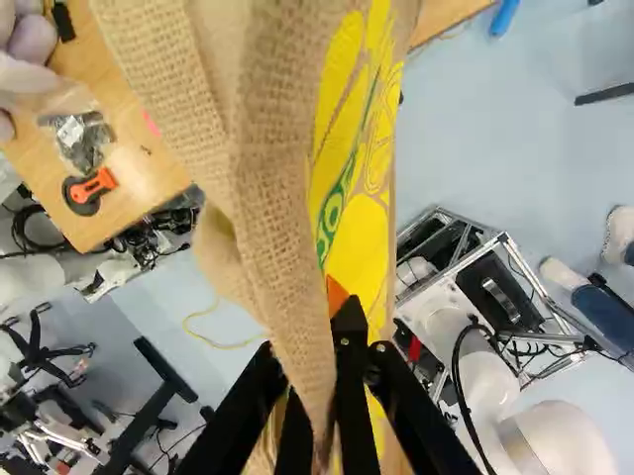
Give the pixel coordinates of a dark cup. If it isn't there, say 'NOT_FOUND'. NOT_FOUND
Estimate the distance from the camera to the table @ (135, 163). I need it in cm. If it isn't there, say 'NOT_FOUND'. Roughly 47.7 centimeters
